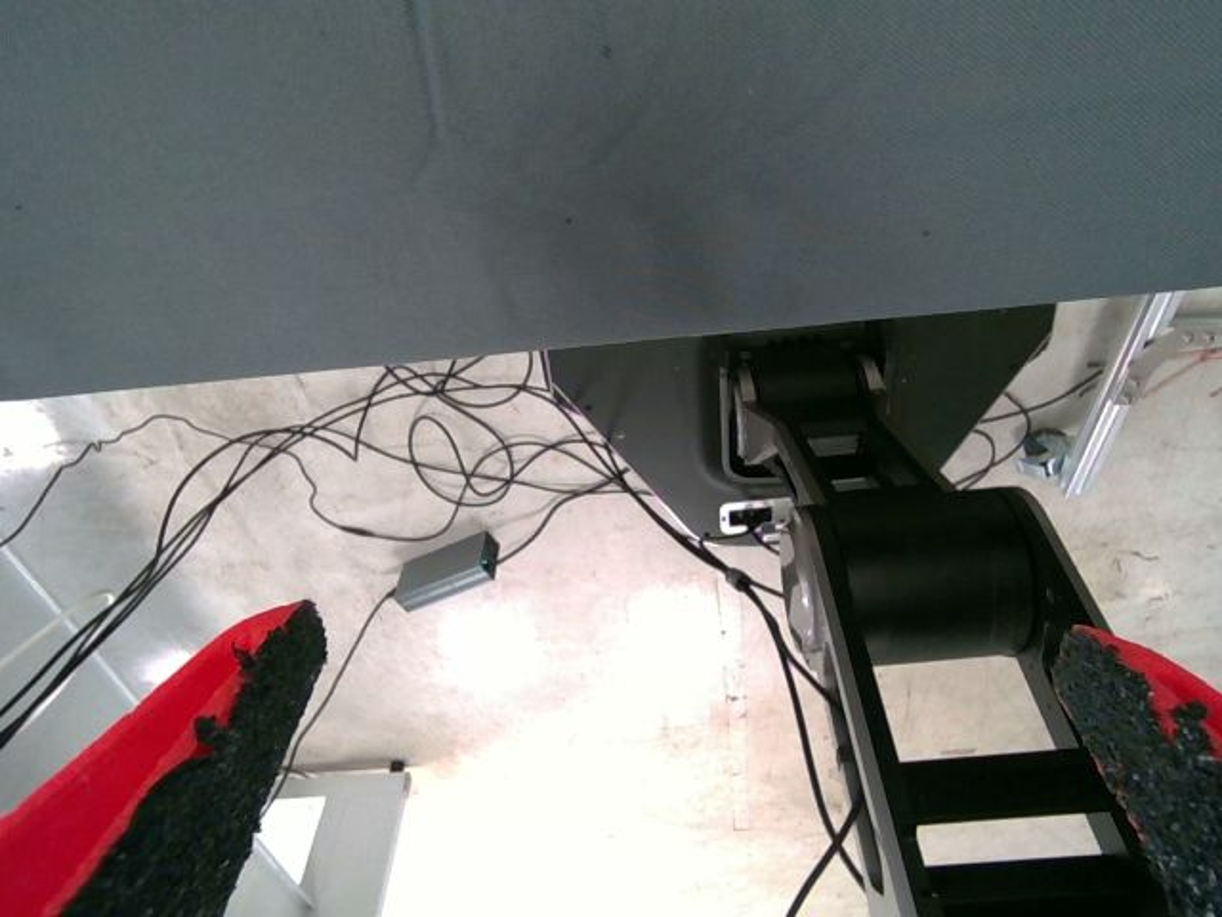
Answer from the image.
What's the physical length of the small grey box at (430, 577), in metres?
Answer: 0.212
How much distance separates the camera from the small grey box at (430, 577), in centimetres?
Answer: 143.1
